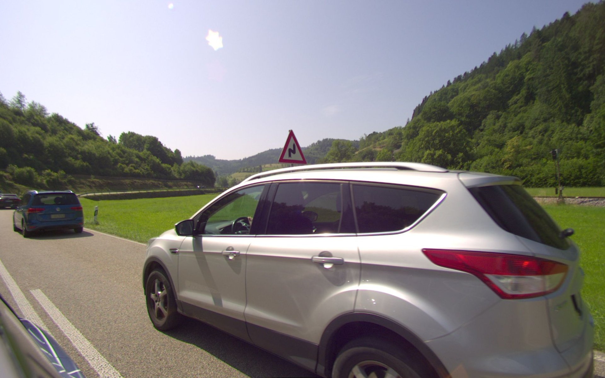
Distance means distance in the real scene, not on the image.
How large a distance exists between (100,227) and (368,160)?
1547 centimetres

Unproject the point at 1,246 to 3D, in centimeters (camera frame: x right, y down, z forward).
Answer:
(-884, 170, 939)

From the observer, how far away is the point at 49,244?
9.61 meters

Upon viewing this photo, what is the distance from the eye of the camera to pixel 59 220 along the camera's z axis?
33.3 feet

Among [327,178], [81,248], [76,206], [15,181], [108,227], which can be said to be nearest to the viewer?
[327,178]

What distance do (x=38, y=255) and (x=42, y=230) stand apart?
243 cm

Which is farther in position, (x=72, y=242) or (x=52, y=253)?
(x=72, y=242)

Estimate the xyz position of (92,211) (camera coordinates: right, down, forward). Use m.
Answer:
(-7.17, 0.80, 10.96)

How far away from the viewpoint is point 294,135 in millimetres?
6922

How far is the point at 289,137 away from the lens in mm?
6805

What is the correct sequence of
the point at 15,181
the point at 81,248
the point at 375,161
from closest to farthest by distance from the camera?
the point at 375,161 → the point at 81,248 → the point at 15,181

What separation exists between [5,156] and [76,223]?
3808 inches

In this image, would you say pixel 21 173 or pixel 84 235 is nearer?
pixel 84 235

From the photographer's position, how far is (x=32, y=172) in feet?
253

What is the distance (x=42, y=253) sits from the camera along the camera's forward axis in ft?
26.5

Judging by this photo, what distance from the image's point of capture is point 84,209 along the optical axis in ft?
35.0

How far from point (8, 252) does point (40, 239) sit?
219 centimetres

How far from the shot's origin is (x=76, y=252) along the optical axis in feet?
26.8

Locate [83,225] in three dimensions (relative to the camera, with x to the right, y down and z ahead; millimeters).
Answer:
(-7197, 1232, 10579)

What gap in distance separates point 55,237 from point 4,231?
14.6 ft

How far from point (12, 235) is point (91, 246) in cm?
578

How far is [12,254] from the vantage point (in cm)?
785

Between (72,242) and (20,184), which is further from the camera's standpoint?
(20,184)
